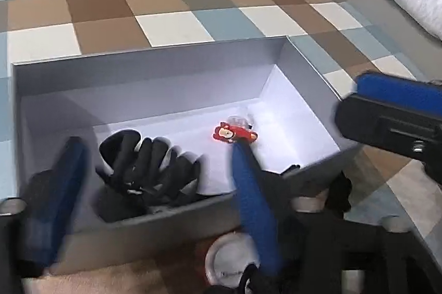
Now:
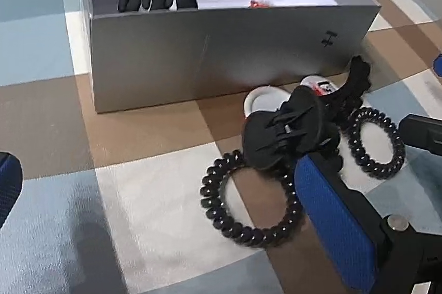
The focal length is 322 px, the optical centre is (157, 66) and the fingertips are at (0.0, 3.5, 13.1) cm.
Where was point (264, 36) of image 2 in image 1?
[227, 204]
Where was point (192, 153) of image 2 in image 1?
out of view
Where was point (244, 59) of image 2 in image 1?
[204, 221]
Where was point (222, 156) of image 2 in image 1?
out of view
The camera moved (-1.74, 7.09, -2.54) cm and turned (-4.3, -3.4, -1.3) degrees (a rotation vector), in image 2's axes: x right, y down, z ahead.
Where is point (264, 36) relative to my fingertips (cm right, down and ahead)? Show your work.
Match in image 1: (227, 204)
Lens distortion: too large to triangulate
Depth ≈ 15.8 cm
Right of the camera ≈ 5.4 cm
Down from the camera ≈ -1.5 cm
Offset = (right, down, depth) - fingertips = (5.4, -1.5, 15.8) - (0.0, 3.5, 13.1) = (5.4, -5.0, 2.7) cm
Would the fingertips close on that exact spot? no
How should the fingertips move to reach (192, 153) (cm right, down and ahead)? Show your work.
Match in image 1: out of view, so can't triangulate
Depth ≈ 15.9 cm
Right of the camera = (x - centre x) * depth / focal length = (192 - 157) * 15.9 / 322 = 1.7 cm
Down from the camera = (y - centre y) * depth / focal length = (153 - 66) * 15.9 / 322 = 4.3 cm
Offset = (right, down, depth) - fingertips = (1.7, 4.3, 15.9) - (0.0, 3.5, 13.1) = (1.7, 0.8, 2.8) cm
Would the fingertips close on that exact spot? no
